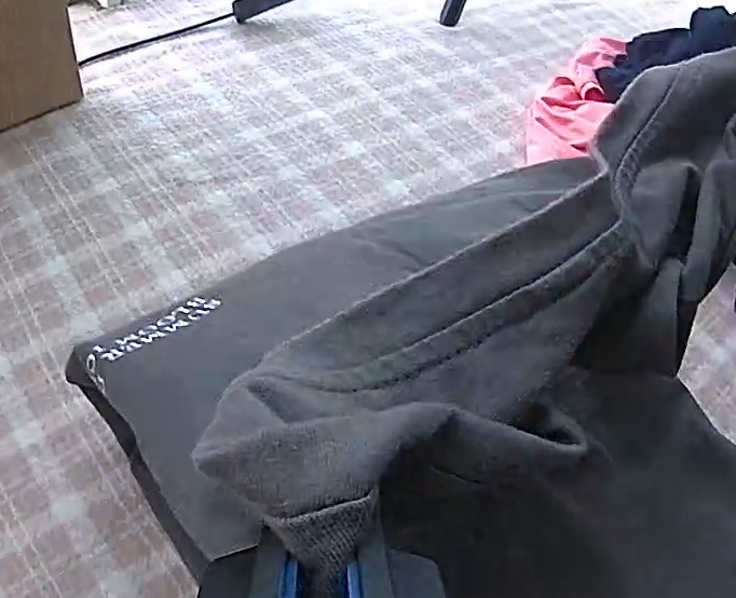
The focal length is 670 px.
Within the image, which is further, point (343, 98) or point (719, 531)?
point (343, 98)

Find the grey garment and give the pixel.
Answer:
[508,339]

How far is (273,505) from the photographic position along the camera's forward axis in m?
0.108

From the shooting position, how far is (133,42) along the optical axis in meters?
0.449

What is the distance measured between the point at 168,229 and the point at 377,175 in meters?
0.134

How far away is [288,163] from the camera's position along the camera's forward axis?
39.8 centimetres

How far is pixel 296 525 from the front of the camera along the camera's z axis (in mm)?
106

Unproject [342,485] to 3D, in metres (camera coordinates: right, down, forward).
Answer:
(-0.004, 0.032, 0.111)

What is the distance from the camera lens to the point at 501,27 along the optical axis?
1.852ft

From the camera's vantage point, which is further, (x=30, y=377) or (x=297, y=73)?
(x=297, y=73)

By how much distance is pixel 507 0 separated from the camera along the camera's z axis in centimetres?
60.3

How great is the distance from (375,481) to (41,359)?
0.766 ft

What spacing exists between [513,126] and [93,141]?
29.2cm

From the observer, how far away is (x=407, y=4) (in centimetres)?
55.1

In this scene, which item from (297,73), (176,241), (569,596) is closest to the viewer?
(569,596)

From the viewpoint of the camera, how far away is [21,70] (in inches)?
13.97

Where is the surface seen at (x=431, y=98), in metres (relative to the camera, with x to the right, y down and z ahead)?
(0.047, -0.146, 0.470)

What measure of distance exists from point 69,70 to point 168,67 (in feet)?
0.252
